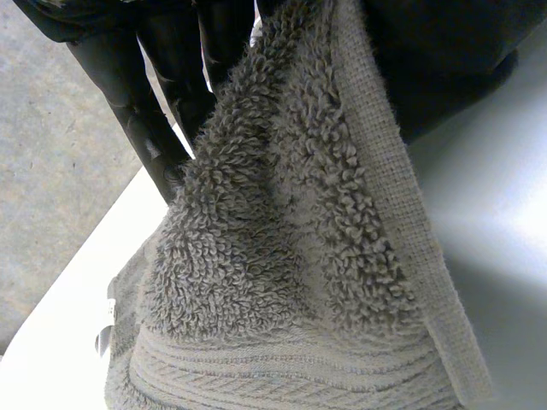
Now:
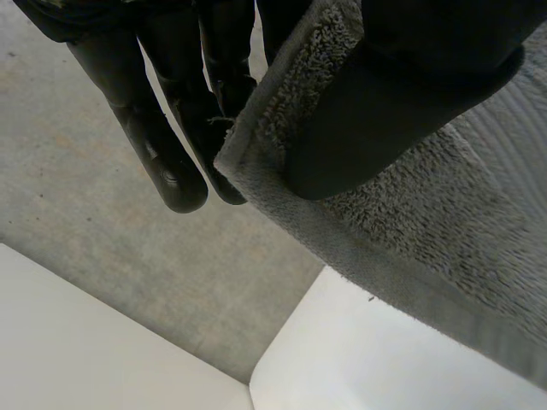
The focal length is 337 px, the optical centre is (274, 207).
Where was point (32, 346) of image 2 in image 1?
out of view
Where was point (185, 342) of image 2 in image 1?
out of view
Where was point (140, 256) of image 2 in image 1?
out of view
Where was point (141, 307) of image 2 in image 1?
out of view
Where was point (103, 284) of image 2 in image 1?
out of view
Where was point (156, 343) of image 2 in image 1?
out of view
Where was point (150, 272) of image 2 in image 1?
out of view
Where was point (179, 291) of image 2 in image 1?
out of view
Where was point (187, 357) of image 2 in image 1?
out of view
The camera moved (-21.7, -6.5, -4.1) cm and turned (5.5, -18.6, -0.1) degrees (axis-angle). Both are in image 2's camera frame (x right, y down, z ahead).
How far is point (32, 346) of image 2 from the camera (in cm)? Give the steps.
Same point in image 1: out of view, so can't triangulate
Depth by eye ≈ 45.7 cm
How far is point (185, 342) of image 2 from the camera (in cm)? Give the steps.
Same point in image 1: out of view, so can't triangulate
Depth by eye ≈ 71.9 cm
